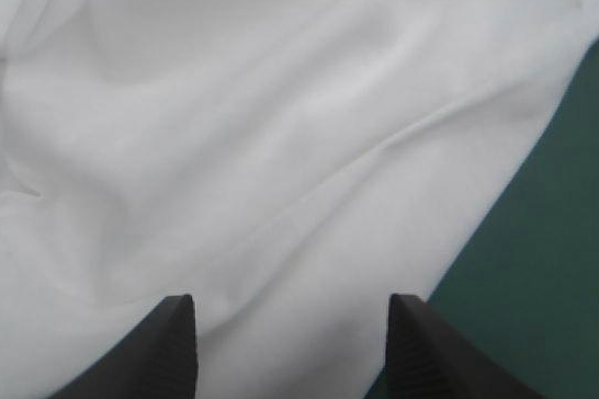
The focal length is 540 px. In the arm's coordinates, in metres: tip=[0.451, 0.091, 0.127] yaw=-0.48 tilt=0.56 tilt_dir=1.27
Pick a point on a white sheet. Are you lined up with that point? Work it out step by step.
White sheet: pixel (273, 137)
Spot straight below the gripper: (297, 326)
Gap right in the image ≈ -0.009 m
Gap up in the image ≈ 0.058 m
Image right, in the arm's axes = (cos(yaw), sin(yaw)) = (cos(-0.48), sin(-0.48)) = (0.887, -0.462)
Image up, in the arm's axes = (-sin(yaw), cos(yaw)) = (0.462, 0.887)
Move = gap right × image right + gap up × image up = -0.009 × (0.887, -0.462) + 0.058 × (0.462, 0.887) = (0.019, 0.056) m
Goal = tip + move = (0.451, 0.091) + (0.019, 0.056) = (0.470, 0.147) m
Length of the move = √(0.019² + 0.056²) = 0.059 m
Lined up (within 0.02 m)? 0.059 ≥ 0.02, so no
